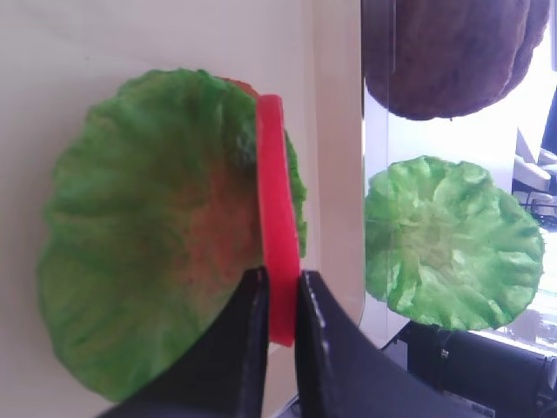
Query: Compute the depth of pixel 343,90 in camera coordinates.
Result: 226 millimetres
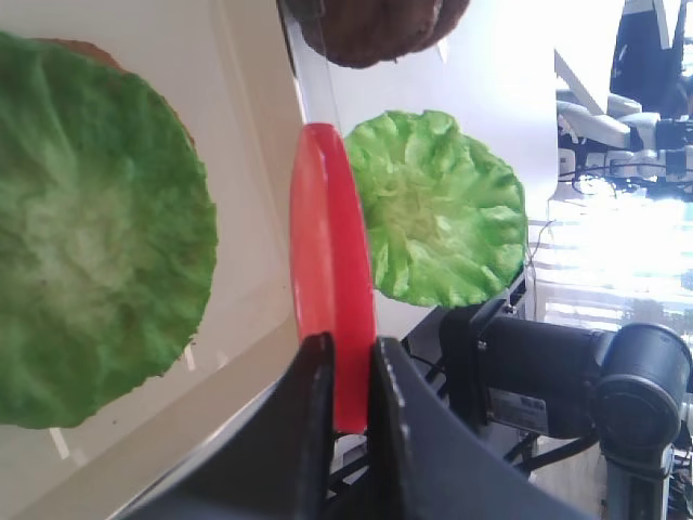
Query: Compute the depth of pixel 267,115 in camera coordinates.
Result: 254 millimetres
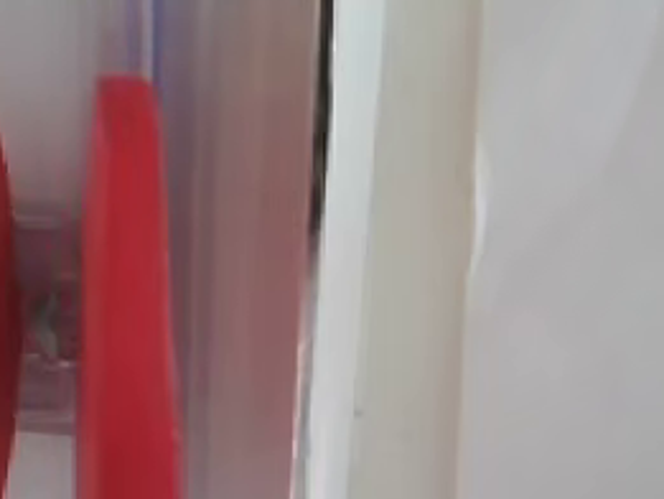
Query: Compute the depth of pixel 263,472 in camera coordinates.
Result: 215 millimetres
